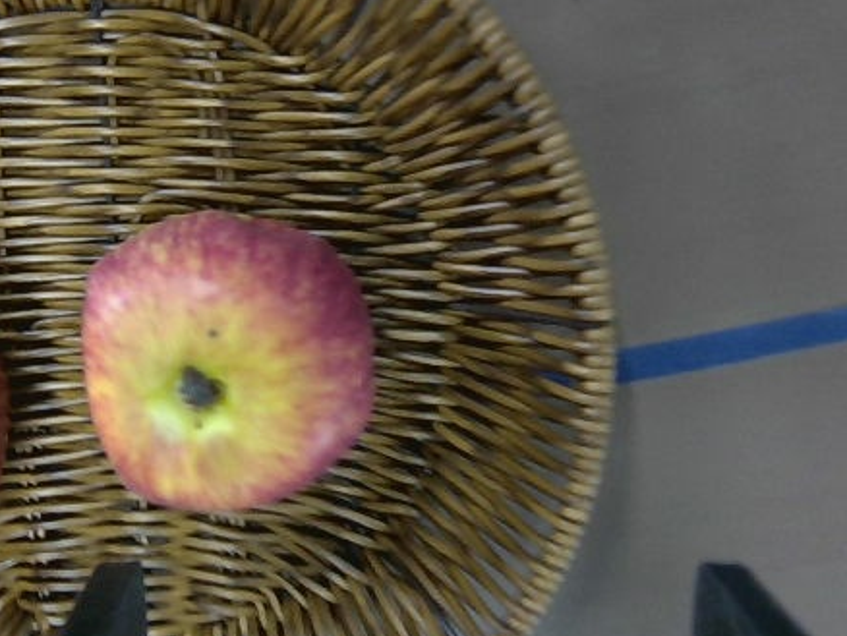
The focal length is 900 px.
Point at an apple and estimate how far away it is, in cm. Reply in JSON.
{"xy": [229, 327], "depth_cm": 20.4}
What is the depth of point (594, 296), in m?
0.226
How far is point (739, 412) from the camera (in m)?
0.269
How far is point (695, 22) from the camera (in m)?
0.248
